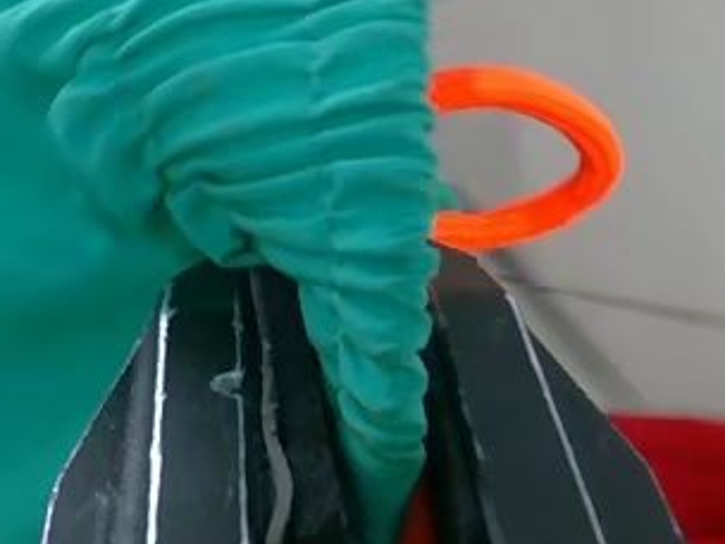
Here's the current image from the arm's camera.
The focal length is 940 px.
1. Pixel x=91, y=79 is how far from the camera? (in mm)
Depth: 80 mm.
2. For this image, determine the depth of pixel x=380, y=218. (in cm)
I'd say 6.7 cm.
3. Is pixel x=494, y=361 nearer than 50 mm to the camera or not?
No.
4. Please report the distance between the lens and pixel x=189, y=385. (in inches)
Approximately 2.6 in.
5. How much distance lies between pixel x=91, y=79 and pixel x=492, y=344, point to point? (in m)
roughly 0.041 m
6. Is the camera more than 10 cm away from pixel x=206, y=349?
No.
